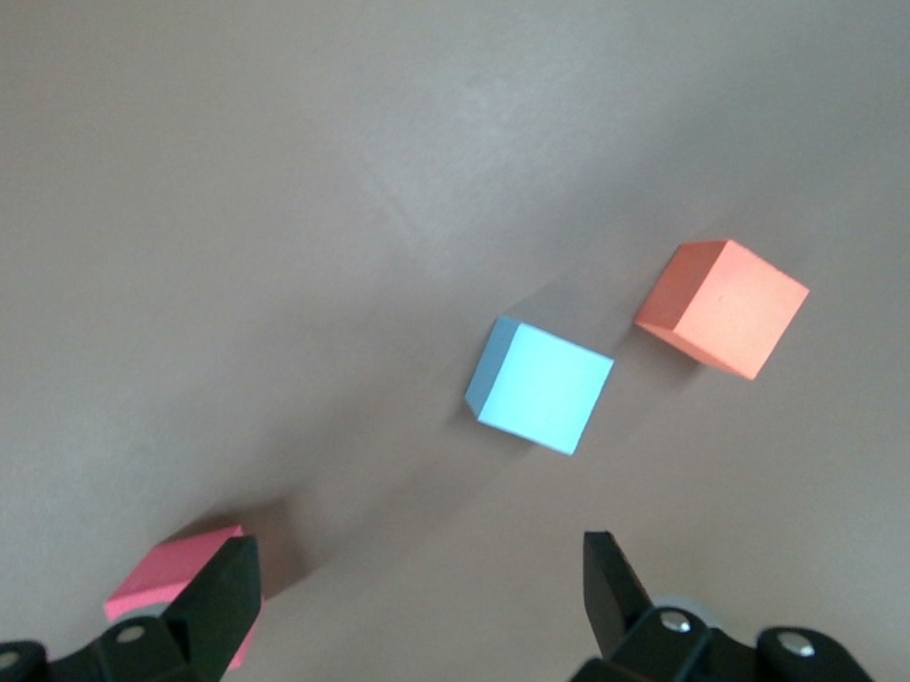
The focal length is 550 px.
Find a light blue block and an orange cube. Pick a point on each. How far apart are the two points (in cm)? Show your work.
Light blue block: pixel (535, 387), depth: about 31.2 cm
Orange cube: pixel (721, 304), depth: about 31.6 cm
Gap in the image plane: about 11.8 cm
Depth gap = 31.6 - 31.2 = 0.4 cm
Distance = sqrt(gap in the image plane^2 + depth gap^2) = sqrt(11.8^2 + 0.4^2) = 11.8 cm
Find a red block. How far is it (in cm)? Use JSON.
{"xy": [172, 564], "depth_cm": 32.9}
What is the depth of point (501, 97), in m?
0.342
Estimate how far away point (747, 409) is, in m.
0.391
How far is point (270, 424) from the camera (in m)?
0.357
